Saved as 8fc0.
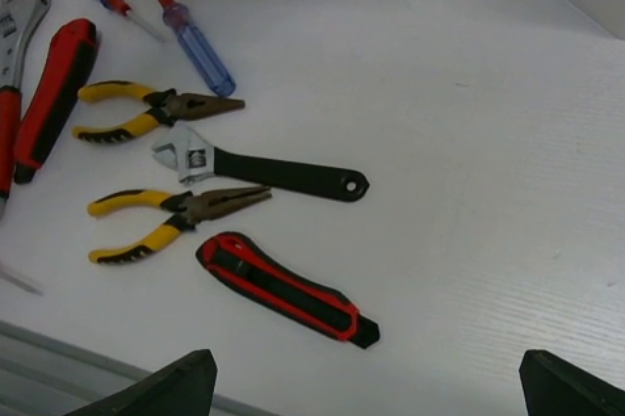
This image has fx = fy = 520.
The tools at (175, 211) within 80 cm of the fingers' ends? yes
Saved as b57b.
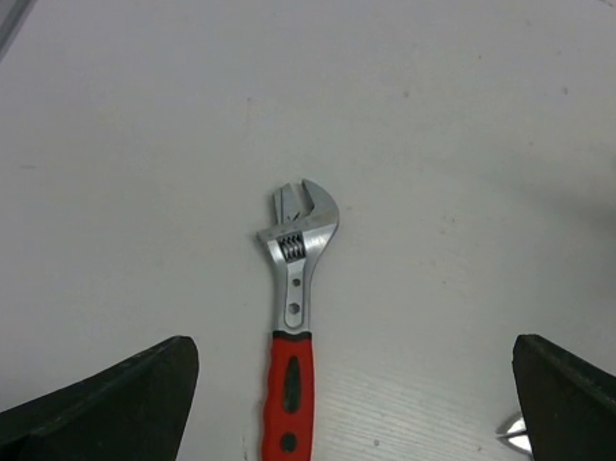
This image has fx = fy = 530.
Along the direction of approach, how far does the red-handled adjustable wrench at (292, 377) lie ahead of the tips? 10.8 cm
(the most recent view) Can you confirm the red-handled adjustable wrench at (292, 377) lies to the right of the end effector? no
